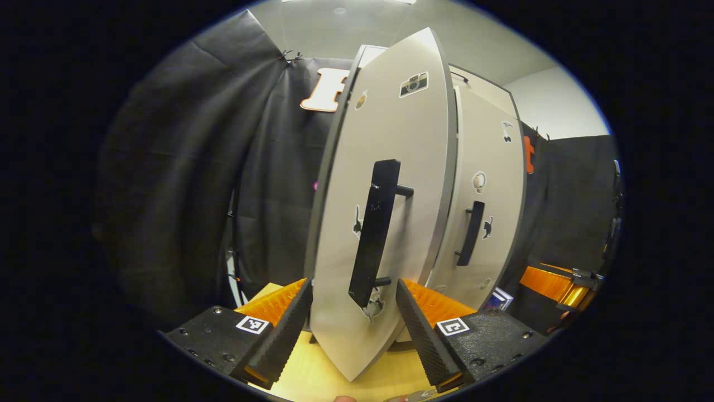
**I want to know how far pixel column 284, row 196 is from the camera.**
about 25.3 inches

**depth of pixel column 209, row 179**
about 15.6 inches

**Looking at this photo, is pixel column 326, row 191 or pixel column 238, row 106 farther from where the picture was taken?**
pixel column 238, row 106

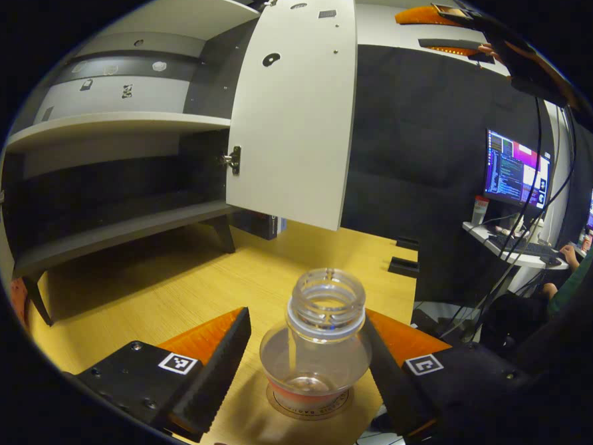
**I want to know how far pixel column 370, row 253 is from the camera.**
about 19.9 inches

**depth of pixel column 254, row 318**
about 11.3 inches

**Looking at this photo, is pixel column 206, row 287 or pixel column 378, row 208 farther from where the picture was taken?**
pixel column 378, row 208

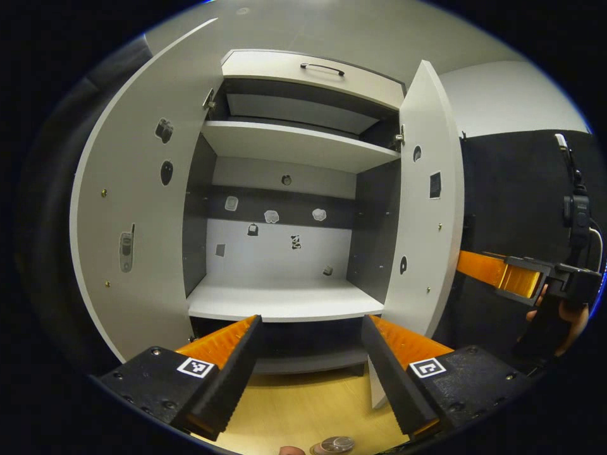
**I want to know how far pixel column 162, row 284 is from the camera.**
about 9.1 inches

**depth of pixel column 239, row 230**
about 24.0 inches

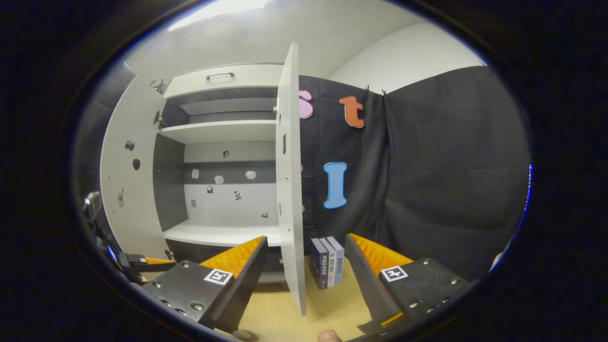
**I want to know how far pixel column 274, row 220 is from the camera.**
about 29.0 inches

**depth of pixel column 254, row 190**
about 28.5 inches

